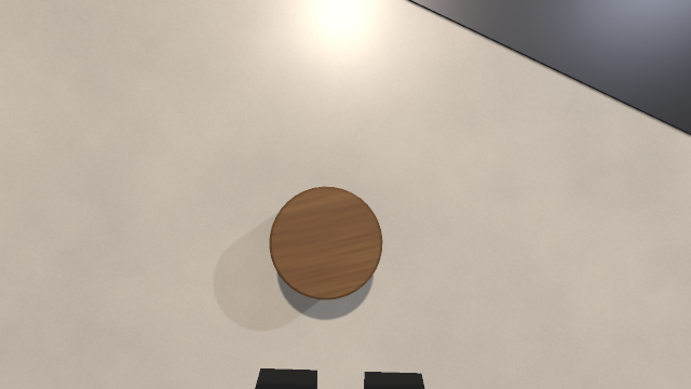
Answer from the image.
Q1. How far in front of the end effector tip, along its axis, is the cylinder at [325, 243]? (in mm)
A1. 40 mm

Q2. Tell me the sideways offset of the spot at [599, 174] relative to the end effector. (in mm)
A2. Right: 98 mm

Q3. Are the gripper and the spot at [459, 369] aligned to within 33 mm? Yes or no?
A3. No

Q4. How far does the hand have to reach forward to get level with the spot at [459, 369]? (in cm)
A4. 5.6 cm

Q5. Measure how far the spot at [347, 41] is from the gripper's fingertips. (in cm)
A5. 12.3 cm

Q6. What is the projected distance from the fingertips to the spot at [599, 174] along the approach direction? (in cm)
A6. 8.1 cm

